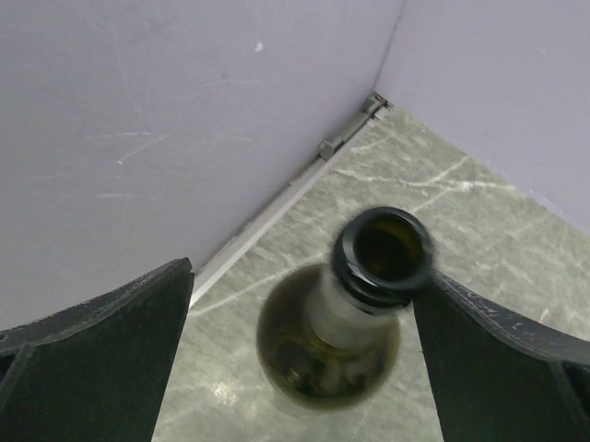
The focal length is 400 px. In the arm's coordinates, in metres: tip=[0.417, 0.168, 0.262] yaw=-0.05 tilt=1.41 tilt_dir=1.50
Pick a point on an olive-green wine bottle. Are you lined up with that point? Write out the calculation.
Olive-green wine bottle: at (327, 333)
Where the gripper would land if lowered vertically: (292, 299)
Error right in the image ≈ 0.011 m
Error up in the image ≈ -0.020 m
Image right, in the arm's axes = (cos(yaw), sin(yaw)) = (cos(-0.05), sin(-0.05)) = (0.999, -0.050)
Image up, in the arm's axes = (-sin(yaw), cos(yaw)) = (0.050, 0.999)
Move = error right × image right + error up × image up = 0.011 × (0.999, -0.050) + (-0.020) × (0.050, 0.999) = (0.010, -0.021) m
Target = tip + move = (0.417, 0.168) + (0.010, -0.021) = (0.427, 0.147) m
Distance to move = √(0.010² + (-0.021)²) = 0.023 m
Lined up (within 0.02 m)? 0.023 ≥ 0.02, so no
